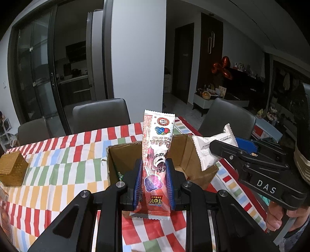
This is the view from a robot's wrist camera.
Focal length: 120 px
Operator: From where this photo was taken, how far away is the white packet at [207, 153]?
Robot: Maybe 15.0 centimeters.
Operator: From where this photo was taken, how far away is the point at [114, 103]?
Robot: Maybe 69.7 centimeters.
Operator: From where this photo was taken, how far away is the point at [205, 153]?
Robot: Maybe 15.1 centimeters.
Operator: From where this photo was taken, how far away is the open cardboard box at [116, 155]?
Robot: Maybe 29.9 centimeters.
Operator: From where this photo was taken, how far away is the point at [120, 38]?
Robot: Maybe 90.5 centimeters.
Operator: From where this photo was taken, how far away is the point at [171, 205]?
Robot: Maybe 7.0 centimeters.
